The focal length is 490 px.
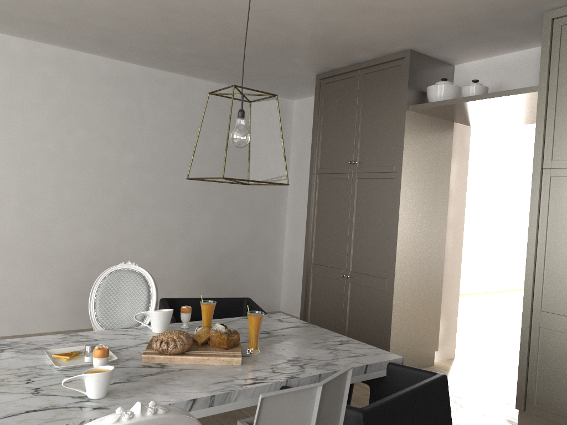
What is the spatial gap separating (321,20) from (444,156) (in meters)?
1.48

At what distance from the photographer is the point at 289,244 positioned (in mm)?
5461

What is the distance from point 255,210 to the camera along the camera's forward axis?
528cm

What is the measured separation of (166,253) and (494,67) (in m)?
3.23

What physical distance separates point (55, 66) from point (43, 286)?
182 cm

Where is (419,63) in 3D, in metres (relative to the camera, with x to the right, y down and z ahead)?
(1.00, -1.09, 3.60)

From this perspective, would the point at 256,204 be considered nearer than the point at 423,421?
No

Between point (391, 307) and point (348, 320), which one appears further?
point (348, 320)

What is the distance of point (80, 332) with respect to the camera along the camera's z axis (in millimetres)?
2108

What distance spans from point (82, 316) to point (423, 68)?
137 inches

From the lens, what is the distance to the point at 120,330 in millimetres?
2193

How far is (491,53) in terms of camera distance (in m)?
3.52

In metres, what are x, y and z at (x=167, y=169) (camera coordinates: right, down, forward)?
(-1.10, -0.41, 4.66)

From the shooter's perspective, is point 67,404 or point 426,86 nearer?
point 67,404

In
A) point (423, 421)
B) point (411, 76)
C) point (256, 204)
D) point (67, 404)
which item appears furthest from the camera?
point (256, 204)

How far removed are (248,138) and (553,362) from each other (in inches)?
82.0

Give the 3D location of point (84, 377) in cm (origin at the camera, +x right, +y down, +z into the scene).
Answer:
(-58, 48, 142)

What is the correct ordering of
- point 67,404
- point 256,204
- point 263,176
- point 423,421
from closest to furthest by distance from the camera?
point 67,404
point 423,421
point 263,176
point 256,204

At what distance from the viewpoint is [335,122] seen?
419cm

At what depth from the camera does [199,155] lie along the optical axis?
4.85 meters

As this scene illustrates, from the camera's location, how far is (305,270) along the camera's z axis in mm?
4363

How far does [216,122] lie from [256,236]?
1276 millimetres

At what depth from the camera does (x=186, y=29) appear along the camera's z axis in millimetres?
3441
